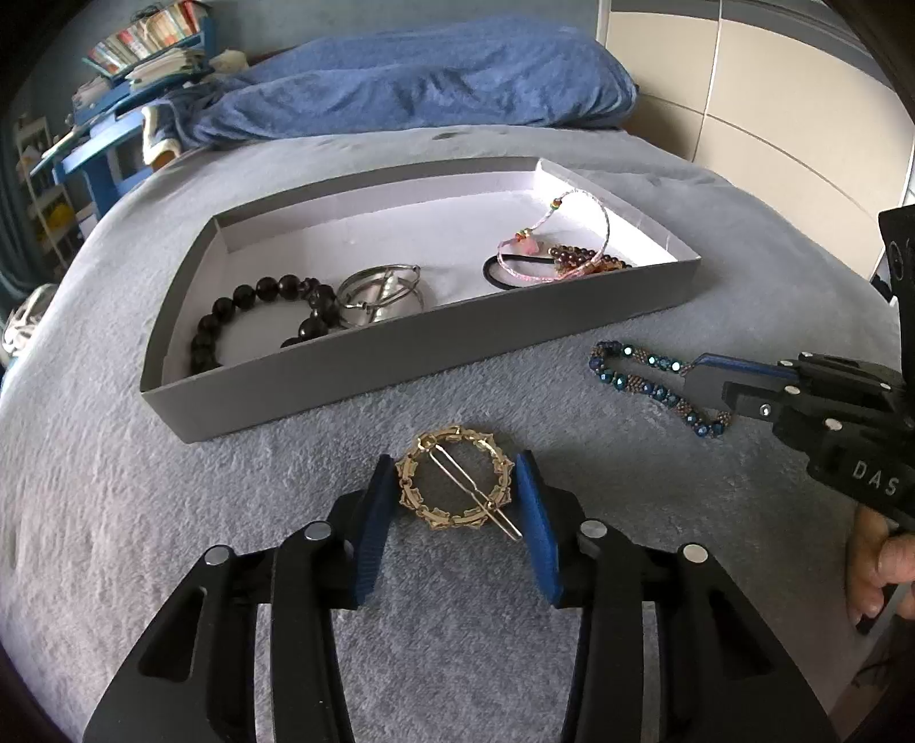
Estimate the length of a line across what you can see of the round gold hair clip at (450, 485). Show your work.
Physical size ~ 3.6 cm
Endpoints: (401, 491), (510, 480)
Apparent size = sqrt((510 - 401)**2 + (491 - 480)**2) = 110 px
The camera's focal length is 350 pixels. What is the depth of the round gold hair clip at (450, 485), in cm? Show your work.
Depth = focal length * physical size / apparent size = 350 * 3.6 / 110 = 11.5 cm
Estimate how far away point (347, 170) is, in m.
0.367
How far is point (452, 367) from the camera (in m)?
0.149
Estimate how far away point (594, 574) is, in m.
0.063
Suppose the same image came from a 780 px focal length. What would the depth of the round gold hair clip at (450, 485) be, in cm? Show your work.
Depth = focal length * physical size / apparent size = 780 * 3.6 / 110 = 25.5 cm
